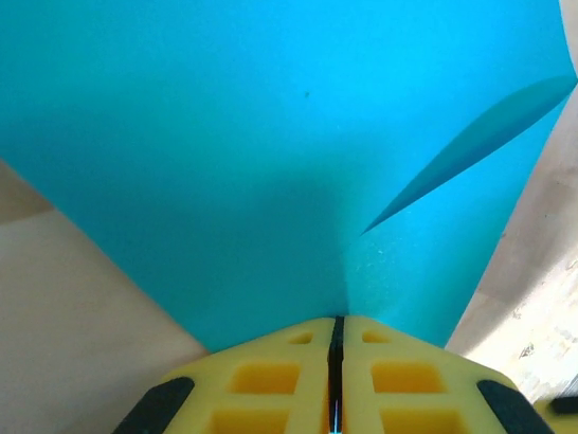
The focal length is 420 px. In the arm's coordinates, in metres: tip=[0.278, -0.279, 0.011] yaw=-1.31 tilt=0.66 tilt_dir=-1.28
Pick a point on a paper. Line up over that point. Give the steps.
Paper: pixel (227, 95)
Going straight down, the gripper lands at: (335, 335)
Gap right in the image ≈ -0.020 m
Gap up in the image ≈ 0.057 m
Image right, in the arm's axes = (cos(yaw), sin(yaw)) = (cos(-1.31), sin(-1.31)) = (0.258, -0.966)
Image up, in the arm's axes = (-sin(yaw), cos(yaw)) = (0.966, 0.258)
Move = gap right × image right + gap up × image up = -0.020 × (0.258, -0.966) + 0.057 × (0.966, 0.258) = (0.050, 0.034) m
Goal = tip + move = (0.278, -0.279) + (0.050, 0.034) = (0.328, -0.245) m
Distance to move = √(0.050² + 0.034²) = 0.060 m
Lined up already (within 0.02 m)? 0.060 ≥ 0.02, so no
